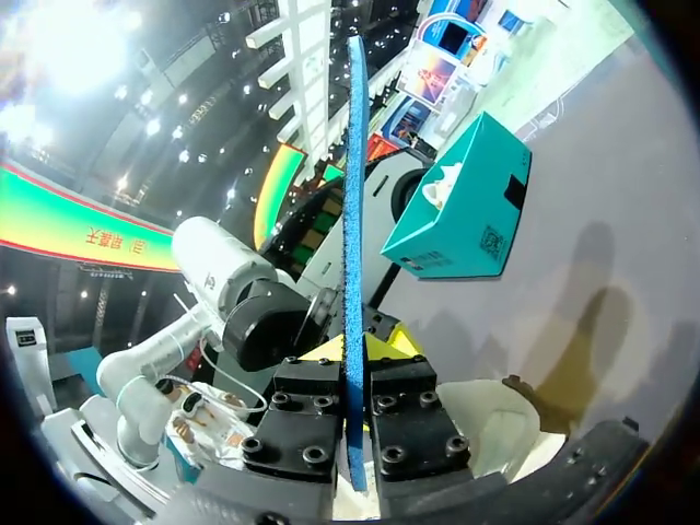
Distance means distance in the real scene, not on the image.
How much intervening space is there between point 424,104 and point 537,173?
7.712 meters

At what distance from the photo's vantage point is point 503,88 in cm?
314.7

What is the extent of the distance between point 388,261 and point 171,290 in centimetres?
658.0

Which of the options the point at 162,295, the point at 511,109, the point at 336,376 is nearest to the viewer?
the point at 336,376

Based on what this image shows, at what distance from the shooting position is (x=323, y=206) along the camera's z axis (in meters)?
2.777

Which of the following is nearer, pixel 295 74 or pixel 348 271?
pixel 348 271

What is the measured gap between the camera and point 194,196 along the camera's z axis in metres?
5.125

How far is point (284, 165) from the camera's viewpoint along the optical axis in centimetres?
650.7

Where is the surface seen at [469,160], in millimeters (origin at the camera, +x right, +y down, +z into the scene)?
(185, -149, 323)

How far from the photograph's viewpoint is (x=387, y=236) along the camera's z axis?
2704mm

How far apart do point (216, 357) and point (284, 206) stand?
4.930 m

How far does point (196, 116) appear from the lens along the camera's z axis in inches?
152.26

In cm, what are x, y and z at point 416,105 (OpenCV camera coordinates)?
(207.4, -498.7, 659.5)

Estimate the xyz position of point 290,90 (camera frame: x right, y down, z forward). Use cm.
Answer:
(-198.1, -493.5, 564.2)

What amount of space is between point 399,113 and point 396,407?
8275 mm

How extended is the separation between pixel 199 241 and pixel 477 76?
6707mm

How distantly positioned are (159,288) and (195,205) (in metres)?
2.850

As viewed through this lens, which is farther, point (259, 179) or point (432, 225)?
point (259, 179)

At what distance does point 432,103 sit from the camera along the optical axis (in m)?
5.953

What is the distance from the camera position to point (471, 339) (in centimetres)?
29.1

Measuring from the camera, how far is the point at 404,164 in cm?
284.0

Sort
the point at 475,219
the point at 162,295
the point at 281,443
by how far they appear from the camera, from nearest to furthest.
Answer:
the point at 281,443 < the point at 475,219 < the point at 162,295

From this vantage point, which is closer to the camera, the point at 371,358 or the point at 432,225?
the point at 371,358
